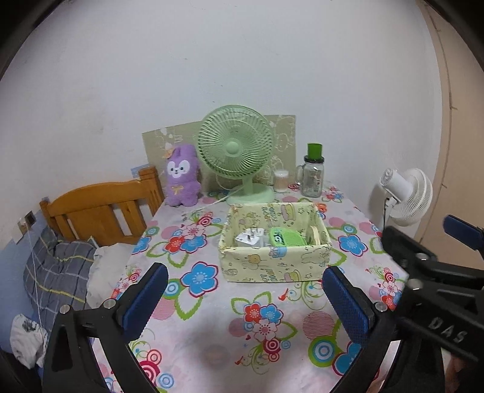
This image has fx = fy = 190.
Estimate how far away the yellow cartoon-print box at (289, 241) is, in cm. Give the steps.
Actual size ≈ 19.7 cm
Endpoints: (218, 244), (330, 240)
Size in the image = √((330 − 218)² + (244 − 240)²) = 112 px
Distance from the camera = focal length × actual size / size in the image = 190 × 19.7 / 112 = 33.4 cm
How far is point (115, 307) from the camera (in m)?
0.061
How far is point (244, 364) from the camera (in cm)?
21.2
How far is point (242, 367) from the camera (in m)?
0.208
